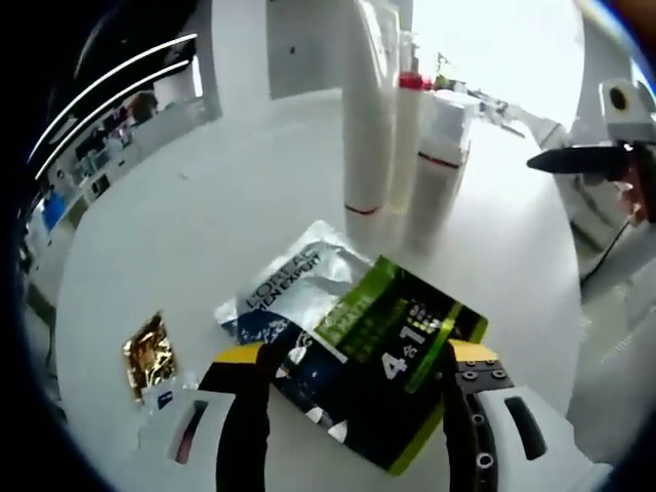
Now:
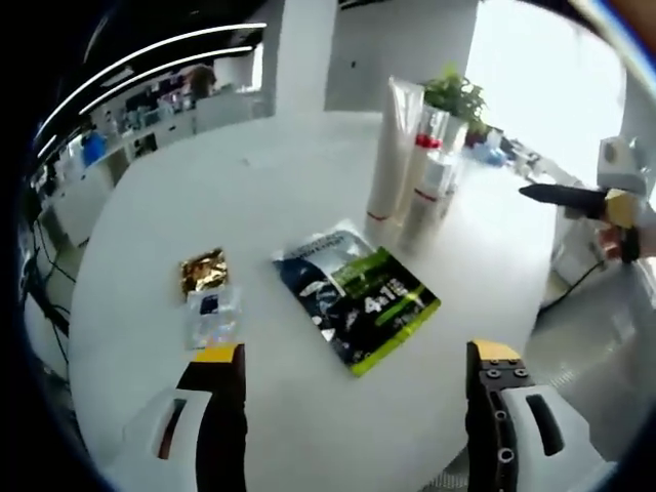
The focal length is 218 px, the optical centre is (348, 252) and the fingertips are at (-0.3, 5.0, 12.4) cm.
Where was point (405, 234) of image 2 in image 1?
[413, 224]
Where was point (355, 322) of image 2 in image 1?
[373, 400]
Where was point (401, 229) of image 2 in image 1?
[404, 217]
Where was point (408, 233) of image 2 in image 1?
[418, 222]
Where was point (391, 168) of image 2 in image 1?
[373, 127]
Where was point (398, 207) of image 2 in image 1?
[391, 187]
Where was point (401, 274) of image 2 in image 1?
[422, 293]
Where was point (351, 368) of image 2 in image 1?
[387, 468]
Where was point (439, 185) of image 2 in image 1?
[459, 140]
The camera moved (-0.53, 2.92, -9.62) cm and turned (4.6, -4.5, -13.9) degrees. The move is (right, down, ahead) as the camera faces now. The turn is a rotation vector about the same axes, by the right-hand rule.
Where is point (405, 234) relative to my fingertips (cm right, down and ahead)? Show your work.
Same point in image 1: (413, 224)
Lens distortion: small
With the camera's turn undone = (413, 224) rotated by (-4.6, 4.5, 13.9) degrees = (435, 260)
Parallax in x = 435 - 405 = 30 px
Pixels from centre = 435 - 348 = 87 px
Depth = (focal length · move right - pixels from centre · move ahead) / parallax = (218 · (-0.53) - 87 · (-9.62)) / 30 = (-115.54 - (-836.94)) / 30 = 721.4 / 30 = 24.0 cm
Right of the camera ≈ 6.4 cm
Down from the camera ≈ -2.1 cm
Offset = (right, down, depth) - fingertips = (6.4, -2.1, 24.0) - (-0.3, 5.0, 12.4) = (6.7, -7.1, 11.6) cm
Would closing now pinch that exact spot? no
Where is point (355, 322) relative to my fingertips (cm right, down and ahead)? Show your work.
Same point in image 1: (373, 400)
Lens distortion: too large to triangulate
Depth ≈ 18.8 cm
Right of the camera ≈ 0.6 cm
Down from the camera ≈ 6.2 cm
Offset = (right, down, depth) - fingertips = (0.6, 6.2, 18.8) - (-0.3, 5.0, 12.4) = (0.9, 1.2, 6.4) cm
Would closing now pinch that exact spot? no
